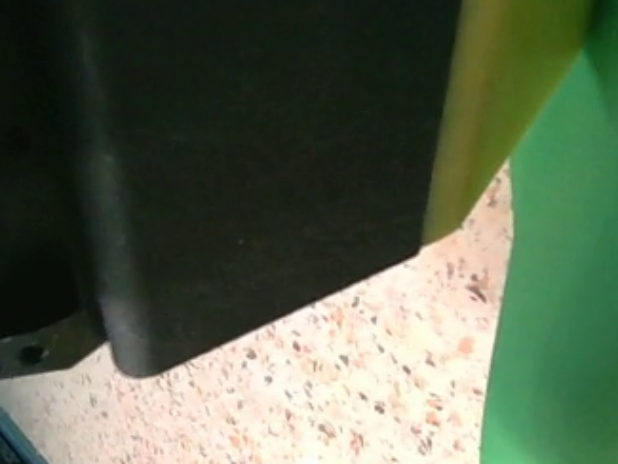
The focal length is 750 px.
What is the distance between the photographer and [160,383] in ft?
0.761

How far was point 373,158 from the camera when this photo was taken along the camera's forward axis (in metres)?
0.070

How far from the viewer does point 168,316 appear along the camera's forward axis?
7.4cm

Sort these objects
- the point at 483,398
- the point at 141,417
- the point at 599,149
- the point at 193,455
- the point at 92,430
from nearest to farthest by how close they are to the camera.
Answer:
the point at 599,149
the point at 483,398
the point at 193,455
the point at 141,417
the point at 92,430

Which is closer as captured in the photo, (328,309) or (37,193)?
(37,193)

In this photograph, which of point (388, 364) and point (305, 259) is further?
point (388, 364)

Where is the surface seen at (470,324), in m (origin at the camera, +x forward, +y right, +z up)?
(0.124, 0.027, -0.016)

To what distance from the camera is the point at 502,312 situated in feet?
0.381

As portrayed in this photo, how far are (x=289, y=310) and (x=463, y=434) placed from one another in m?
0.066

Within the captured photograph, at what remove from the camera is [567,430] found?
10.9cm

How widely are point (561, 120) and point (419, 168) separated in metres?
0.037

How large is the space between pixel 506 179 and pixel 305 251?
0.161 feet

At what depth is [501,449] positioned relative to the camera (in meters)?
0.122

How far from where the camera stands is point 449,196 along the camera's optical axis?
77mm

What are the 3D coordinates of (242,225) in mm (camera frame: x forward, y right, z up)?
(70, -6, 1)

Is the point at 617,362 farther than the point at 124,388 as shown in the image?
No

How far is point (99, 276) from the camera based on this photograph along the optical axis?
0.238 feet

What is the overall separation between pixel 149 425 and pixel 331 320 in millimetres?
120

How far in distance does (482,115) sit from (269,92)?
0.071 ft

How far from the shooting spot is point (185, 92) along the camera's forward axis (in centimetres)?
6.0

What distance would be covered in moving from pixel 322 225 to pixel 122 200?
0.019 m

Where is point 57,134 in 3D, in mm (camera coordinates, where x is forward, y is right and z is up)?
(64, -21, 8)

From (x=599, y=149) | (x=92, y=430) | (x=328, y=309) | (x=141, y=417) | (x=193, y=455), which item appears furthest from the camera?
(x=92, y=430)
